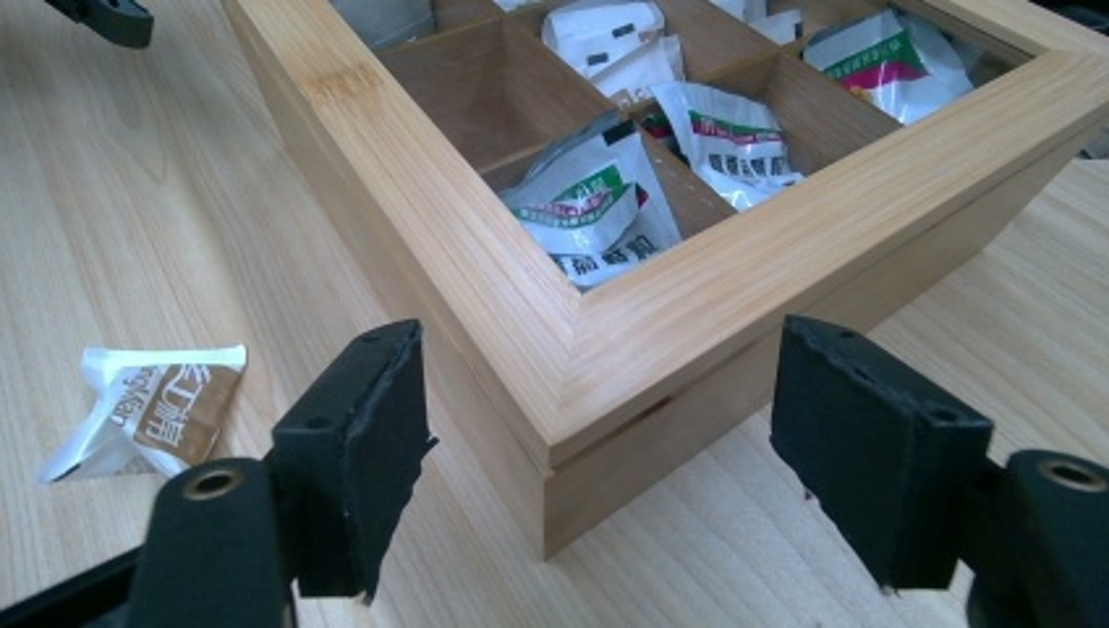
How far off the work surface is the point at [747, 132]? around 60 millimetres
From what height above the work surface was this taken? around 183 millimetres
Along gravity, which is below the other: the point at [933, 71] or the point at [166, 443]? the point at [166, 443]
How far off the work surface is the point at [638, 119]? around 74 millimetres
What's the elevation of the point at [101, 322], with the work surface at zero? around 0 millimetres
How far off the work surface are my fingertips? around 87 millimetres
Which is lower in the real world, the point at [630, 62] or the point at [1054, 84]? the point at [630, 62]
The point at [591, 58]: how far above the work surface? around 64 millimetres
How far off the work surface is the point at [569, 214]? around 66 millimetres
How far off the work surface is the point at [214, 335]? around 0 millimetres
